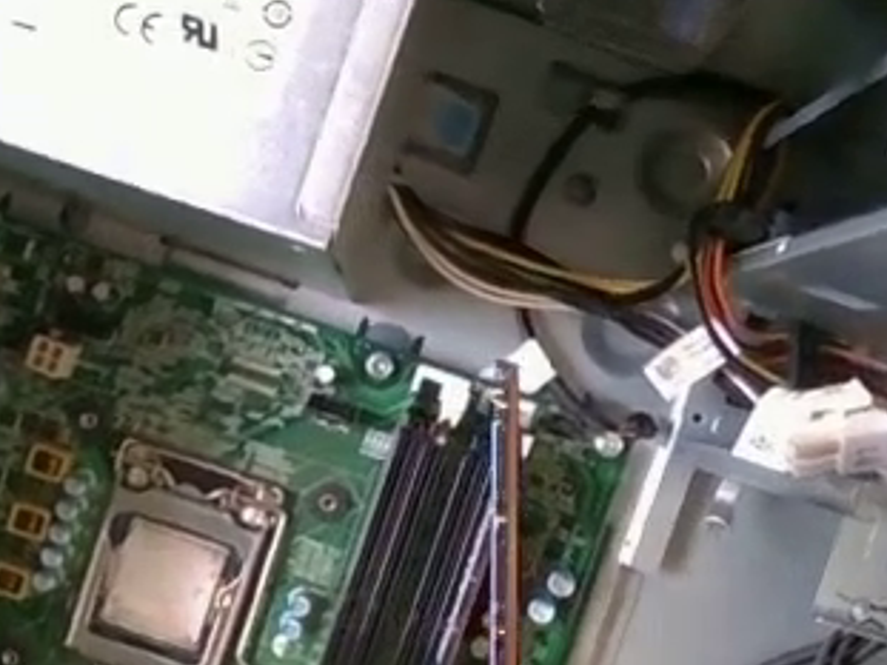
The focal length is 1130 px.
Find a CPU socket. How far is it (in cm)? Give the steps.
Pixel: (181, 563)
Edge pixels: (96, 553), (261, 598)
Span in the image = √((261 − 96)² + (598 − 553)²) = 171 px
True span ≈ 5.0 cm
Distance from the camera = focal length × true span ÷ span in the image = 1130 × 5.0 ÷ 171 = 33.0 cm
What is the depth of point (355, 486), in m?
0.339
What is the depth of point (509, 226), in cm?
34.4
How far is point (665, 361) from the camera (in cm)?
31.4
